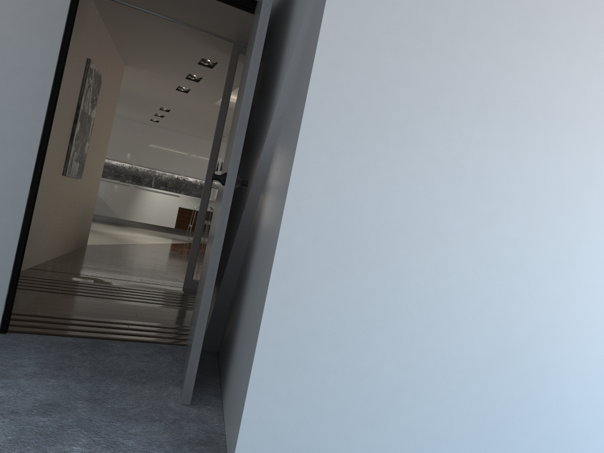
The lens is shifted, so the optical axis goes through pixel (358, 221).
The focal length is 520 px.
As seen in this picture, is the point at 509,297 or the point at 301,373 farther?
the point at 509,297

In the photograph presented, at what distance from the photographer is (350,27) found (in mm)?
1719

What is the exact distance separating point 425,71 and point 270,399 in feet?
4.01

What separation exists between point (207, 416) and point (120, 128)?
467 inches

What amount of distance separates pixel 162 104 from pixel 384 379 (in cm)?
894

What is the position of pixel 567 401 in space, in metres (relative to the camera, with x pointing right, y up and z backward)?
(0.82, -0.71, -2.04)

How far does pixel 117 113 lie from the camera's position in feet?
38.5

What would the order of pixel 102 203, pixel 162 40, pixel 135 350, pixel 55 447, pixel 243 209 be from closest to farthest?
pixel 55 447 → pixel 243 209 → pixel 135 350 → pixel 162 40 → pixel 102 203

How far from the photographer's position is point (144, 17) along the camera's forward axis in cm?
499

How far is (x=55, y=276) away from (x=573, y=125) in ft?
13.9

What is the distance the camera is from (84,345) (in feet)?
8.81

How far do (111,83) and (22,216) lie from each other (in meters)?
4.39

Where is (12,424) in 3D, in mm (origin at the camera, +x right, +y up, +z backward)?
(-1146, -671, -1716)

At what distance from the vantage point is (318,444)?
5.69 ft

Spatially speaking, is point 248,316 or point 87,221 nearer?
point 248,316

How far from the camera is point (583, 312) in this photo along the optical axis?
205 centimetres

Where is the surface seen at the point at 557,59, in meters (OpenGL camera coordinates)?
(0.76, 0.61, -1.98)

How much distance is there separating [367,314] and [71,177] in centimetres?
476

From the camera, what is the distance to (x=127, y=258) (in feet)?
21.3

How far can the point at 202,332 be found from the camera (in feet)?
7.14

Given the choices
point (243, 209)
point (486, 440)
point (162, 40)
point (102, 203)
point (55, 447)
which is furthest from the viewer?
point (102, 203)

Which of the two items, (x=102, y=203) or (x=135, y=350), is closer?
(x=135, y=350)

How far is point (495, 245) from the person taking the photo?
75.5 inches
